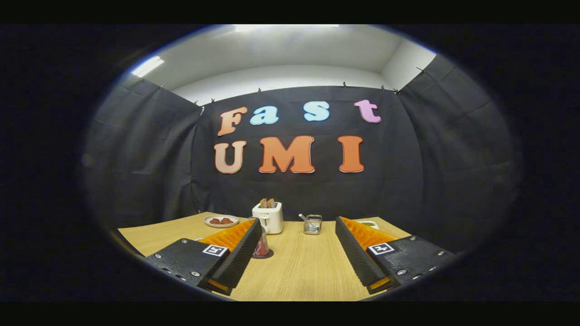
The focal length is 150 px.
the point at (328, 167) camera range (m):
0.968
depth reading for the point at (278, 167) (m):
1.016
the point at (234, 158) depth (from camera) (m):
1.065
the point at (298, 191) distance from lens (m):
0.986
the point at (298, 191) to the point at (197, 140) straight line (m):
1.007
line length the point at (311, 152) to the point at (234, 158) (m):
0.571
